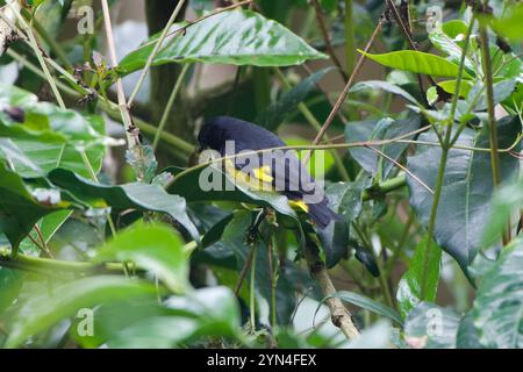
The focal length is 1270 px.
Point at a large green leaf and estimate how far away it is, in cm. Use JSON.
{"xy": [227, 43], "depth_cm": 94.4}
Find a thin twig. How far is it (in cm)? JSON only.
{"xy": [344, 92], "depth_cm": 88.4}
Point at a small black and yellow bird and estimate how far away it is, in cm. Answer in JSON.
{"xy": [267, 164], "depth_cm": 107.8}
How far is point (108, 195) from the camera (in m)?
0.744
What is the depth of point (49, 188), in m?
0.738
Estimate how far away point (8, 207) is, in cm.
76.6
